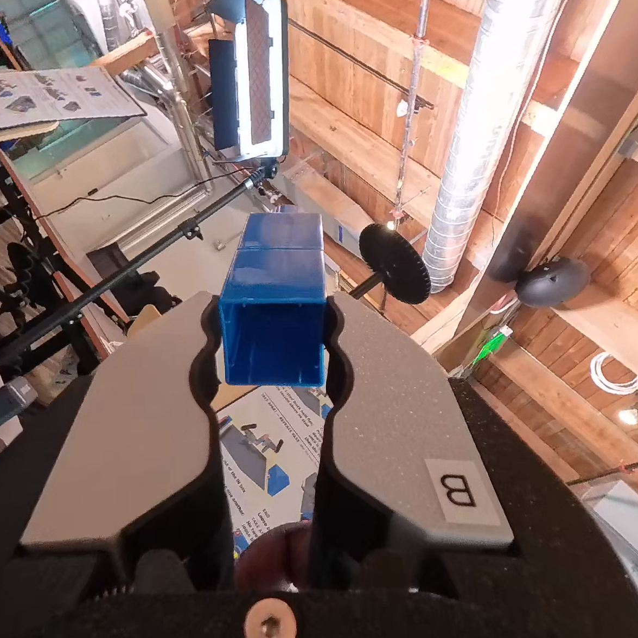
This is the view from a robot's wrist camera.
How far into the scene is the surface at (308,103), counting from the camera? A rough figure will do. Estimated at 14 feet.
How far into the scene is the surface at (537,380), counting from the camera? A rough figure will do. Estimated at 14 feet.
How far into the scene is the surface at (589,176), counting from the camera? A rough figure will do. Estimated at 8 feet.
How far into the scene is the surface at (300,73), counting from the camera? A rough figure will do. Estimated at 14 feet.
How far into the scene is the surface at (529,293), counting from the camera? A rough figure will do. Estimated at 9 feet.
How far into the scene is the surface at (271,473), counting from the camera? A rough figure will do. Estimated at 2 feet.
Is the gap between the camera and the surface at (237,534) smaller than 1 foot? No
Give an estimate of the distance between the surface at (529,293) and the surface at (308,103). A rough figure will do. Around 9 feet, point to point.
